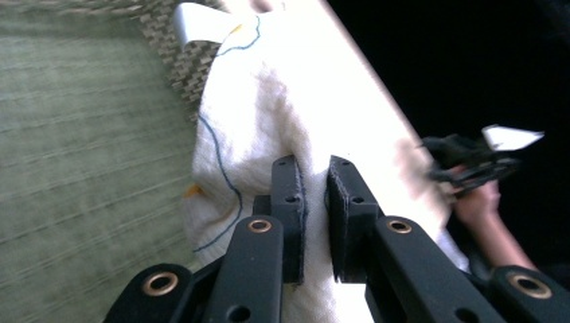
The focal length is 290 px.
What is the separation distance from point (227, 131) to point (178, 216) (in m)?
0.17

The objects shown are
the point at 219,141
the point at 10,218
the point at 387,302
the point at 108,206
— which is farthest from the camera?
the point at 108,206

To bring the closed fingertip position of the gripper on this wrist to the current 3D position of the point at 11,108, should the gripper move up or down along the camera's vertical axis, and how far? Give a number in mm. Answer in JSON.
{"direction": "up", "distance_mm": 47}

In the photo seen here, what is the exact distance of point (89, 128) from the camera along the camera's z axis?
242mm

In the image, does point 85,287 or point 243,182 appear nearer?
point 243,182

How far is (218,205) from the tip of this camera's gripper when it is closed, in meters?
0.04

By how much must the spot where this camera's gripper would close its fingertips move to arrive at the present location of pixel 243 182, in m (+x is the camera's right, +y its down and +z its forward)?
(-0.026, 0.001, 0.001)

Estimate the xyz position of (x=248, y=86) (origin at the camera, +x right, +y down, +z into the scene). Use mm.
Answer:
(-15, -29, 114)

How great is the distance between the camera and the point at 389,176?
20.24 inches

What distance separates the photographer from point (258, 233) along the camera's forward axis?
68 millimetres

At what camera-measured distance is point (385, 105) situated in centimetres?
63.2

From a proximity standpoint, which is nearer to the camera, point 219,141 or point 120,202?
point 219,141

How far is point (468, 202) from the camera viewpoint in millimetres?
563

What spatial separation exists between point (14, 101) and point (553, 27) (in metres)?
1.29

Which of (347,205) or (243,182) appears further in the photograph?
(243,182)

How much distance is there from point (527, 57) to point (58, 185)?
1.25 meters

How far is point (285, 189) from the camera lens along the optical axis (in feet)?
0.28

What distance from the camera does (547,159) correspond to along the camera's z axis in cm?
103.0

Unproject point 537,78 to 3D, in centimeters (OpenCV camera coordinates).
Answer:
(82.8, -27.3, 95.2)

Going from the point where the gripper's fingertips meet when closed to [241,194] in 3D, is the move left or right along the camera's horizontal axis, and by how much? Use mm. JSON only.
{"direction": "left", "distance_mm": 27}

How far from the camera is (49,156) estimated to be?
0.710 feet

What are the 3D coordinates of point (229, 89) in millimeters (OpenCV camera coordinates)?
(-22, -28, 114)

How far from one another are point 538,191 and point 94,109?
1.39 metres

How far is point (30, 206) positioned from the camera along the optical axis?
19.8cm

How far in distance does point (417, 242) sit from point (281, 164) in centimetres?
4.8

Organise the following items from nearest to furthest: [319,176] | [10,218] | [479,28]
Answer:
[319,176], [10,218], [479,28]

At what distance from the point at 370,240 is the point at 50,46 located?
1.016 ft
